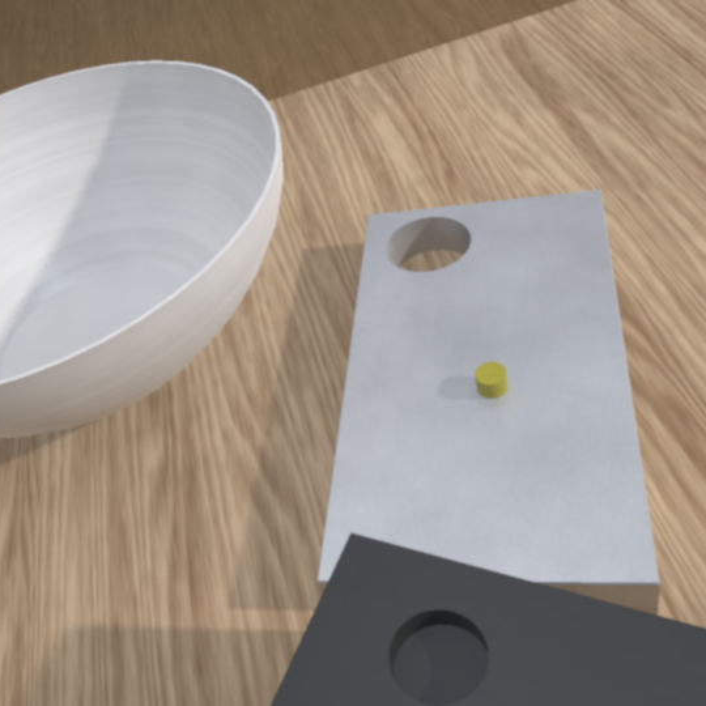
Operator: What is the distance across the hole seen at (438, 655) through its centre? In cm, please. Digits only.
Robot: 2.3
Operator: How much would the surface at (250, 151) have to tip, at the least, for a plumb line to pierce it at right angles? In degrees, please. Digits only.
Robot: 61
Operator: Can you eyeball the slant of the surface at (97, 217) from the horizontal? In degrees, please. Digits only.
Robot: 43
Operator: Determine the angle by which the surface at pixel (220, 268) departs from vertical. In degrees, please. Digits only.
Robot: 8
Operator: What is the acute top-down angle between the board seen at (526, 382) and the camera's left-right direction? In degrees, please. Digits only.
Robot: 84
